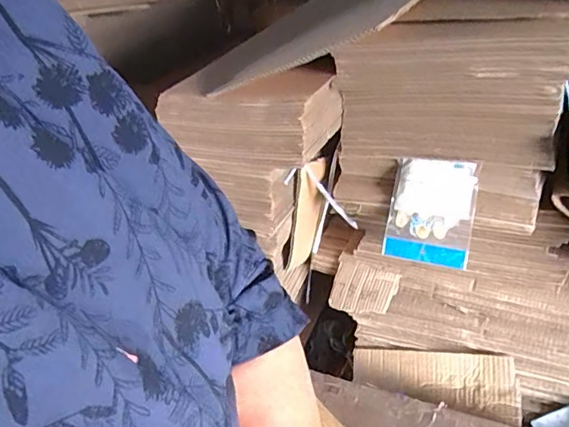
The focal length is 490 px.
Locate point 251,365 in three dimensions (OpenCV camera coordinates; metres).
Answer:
(-0.022, 0.100, 0.321)

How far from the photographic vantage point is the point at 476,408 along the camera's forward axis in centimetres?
76.3

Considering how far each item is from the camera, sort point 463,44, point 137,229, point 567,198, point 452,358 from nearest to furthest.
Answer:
point 137,229
point 463,44
point 567,198
point 452,358

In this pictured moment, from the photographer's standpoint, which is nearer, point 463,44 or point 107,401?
point 107,401

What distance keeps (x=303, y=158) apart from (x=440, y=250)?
270 mm

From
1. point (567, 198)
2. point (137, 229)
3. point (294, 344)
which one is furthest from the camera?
point (567, 198)

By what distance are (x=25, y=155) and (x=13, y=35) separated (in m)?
0.048

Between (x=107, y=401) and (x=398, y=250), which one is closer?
(x=107, y=401)

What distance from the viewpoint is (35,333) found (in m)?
0.162

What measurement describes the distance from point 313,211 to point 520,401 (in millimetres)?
479

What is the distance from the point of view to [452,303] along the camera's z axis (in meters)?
0.852

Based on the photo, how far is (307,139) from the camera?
74.5 centimetres

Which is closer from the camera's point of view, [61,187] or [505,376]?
[61,187]

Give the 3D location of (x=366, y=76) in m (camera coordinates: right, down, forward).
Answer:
(0.126, -0.211, 0.754)

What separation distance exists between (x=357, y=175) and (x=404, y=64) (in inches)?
9.26

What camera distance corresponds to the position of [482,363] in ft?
2.620

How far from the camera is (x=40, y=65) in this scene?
0.603ft

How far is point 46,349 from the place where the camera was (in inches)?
6.50

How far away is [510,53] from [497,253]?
0.331 metres

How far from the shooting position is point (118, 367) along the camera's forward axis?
185 millimetres

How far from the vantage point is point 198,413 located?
0.710 feet

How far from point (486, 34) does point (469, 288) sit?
411 millimetres

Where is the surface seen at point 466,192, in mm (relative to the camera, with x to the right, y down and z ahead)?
(292, -33, 782)
